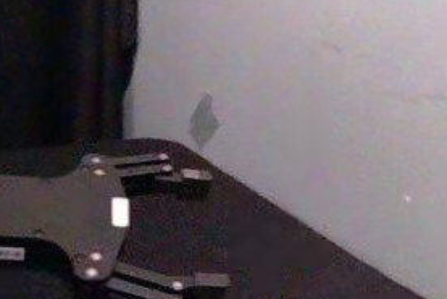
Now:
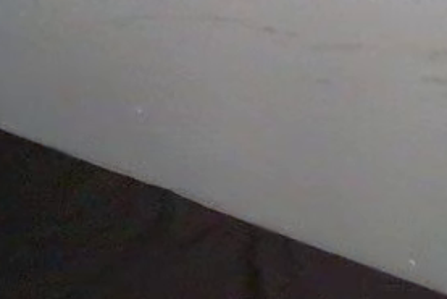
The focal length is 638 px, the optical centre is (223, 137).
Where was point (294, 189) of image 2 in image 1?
out of view
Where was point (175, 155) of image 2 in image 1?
[441, 260]
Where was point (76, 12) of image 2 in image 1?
[357, 77]
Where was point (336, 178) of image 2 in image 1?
out of view
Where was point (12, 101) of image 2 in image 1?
[259, 155]
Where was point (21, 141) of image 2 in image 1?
[260, 199]
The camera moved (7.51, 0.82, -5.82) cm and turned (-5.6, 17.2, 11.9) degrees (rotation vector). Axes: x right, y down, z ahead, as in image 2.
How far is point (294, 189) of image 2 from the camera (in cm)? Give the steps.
Match in image 1: out of view, so can't triangulate
Depth by eye ≈ 54.0 cm
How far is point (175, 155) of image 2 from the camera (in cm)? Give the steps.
Match in image 1: (441, 260)
Lens distortion: small
Corrected for the turn = (441, 260) rotated by (5.6, -17.2, -11.9) degrees = (254, 166)
Parallax in x = 254 - 175 = 79 px
Pixels from centre = 254 - 223 = 31 px
Depth = (focal length × move right - pixels from centre × move ahead) / parallax = (638 × 7.51 - 31 × (-5.82)) / 79 = (4791.38 - (-180.42)) / 79 = 4971.8 / 79 = 62.9 cm
